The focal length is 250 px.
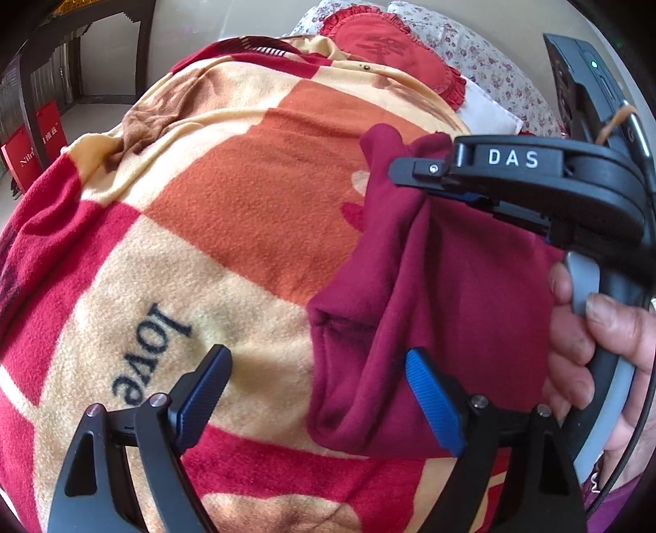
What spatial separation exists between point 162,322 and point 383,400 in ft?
0.370

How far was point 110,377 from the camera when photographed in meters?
0.081

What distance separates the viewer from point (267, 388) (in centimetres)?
11.6

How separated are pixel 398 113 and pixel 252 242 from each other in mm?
232

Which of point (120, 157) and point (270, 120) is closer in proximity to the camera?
point (120, 157)

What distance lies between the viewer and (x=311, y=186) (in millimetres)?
170

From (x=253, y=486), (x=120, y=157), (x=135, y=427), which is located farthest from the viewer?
(x=120, y=157)

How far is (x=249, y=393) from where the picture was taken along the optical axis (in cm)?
11.2

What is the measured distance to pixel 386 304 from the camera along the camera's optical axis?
0.123m

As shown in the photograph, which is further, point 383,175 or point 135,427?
point 383,175

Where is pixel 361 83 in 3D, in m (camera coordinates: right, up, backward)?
(0.060, 0.265, -0.257)

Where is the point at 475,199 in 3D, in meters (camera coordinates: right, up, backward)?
(0.098, 0.051, -0.128)

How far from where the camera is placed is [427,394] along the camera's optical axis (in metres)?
0.087

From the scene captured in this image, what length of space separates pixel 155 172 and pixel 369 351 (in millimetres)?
169

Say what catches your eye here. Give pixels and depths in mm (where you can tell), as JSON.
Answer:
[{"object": "white pillow", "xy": [487, 110], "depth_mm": 491}, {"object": "dark red fleece garment", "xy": [443, 287]}, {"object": "checked blanket", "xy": [230, 213], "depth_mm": 136}]

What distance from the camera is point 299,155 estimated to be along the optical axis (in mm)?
177

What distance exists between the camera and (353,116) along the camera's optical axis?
0.203 meters
